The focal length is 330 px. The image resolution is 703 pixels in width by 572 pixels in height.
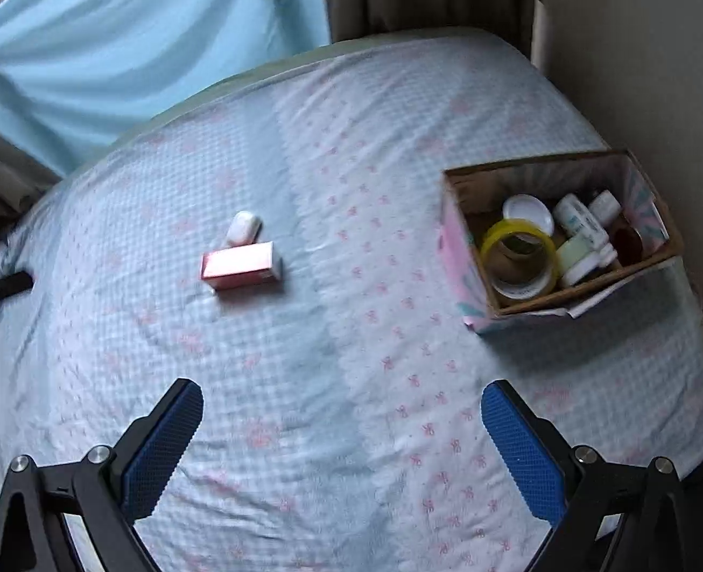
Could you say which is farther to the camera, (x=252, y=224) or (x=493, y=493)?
(x=252, y=224)

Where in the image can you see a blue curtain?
(134, 28)

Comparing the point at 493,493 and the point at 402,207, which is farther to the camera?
the point at 402,207

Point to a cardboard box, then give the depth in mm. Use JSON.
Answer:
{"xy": [466, 255], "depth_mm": 323}

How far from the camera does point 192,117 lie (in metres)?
0.591

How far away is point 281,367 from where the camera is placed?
0.392 m

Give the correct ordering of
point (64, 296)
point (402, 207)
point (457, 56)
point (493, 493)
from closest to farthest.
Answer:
point (493, 493), point (402, 207), point (64, 296), point (457, 56)

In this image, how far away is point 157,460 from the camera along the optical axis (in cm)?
7.1

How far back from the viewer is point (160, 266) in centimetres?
47.0

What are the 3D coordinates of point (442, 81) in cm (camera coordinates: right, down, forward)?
(17.7, -39.2, 52.8)

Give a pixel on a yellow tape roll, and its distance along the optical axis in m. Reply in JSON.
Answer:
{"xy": [518, 255], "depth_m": 0.383}

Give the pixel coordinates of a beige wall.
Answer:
(663, 55)

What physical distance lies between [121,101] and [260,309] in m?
0.911

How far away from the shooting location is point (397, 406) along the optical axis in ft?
1.168

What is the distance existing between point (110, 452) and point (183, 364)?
0.394 m

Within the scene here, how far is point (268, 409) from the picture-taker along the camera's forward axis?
1.228 feet

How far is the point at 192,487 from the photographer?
339mm

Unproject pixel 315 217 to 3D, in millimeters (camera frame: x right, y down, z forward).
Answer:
(-51, -98, 461)

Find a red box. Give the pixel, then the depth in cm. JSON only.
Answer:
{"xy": [242, 265], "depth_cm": 40.8}

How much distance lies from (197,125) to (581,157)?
2.262ft

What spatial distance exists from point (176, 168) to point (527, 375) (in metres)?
0.670

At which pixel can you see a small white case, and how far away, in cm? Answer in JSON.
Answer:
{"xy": [242, 225], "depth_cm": 45.8}

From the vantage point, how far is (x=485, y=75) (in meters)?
0.522
